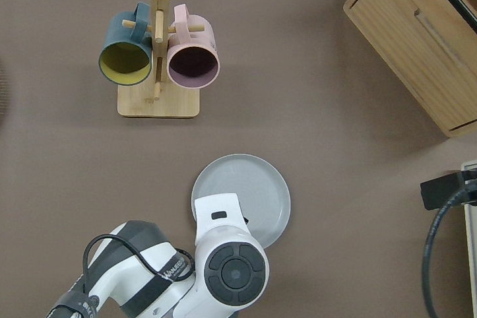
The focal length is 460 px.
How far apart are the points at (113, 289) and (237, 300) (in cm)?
14.4
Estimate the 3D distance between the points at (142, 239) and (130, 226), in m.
0.02
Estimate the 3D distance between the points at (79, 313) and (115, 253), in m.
0.08
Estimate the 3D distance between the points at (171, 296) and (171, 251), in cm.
5.7
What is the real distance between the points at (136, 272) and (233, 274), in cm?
11.3
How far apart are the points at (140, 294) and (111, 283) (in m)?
0.04
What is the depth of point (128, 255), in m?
0.53
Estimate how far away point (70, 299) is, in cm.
47.5
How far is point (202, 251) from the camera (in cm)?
52.2
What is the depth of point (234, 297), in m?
0.49
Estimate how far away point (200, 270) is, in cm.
50.7
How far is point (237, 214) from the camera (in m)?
0.65
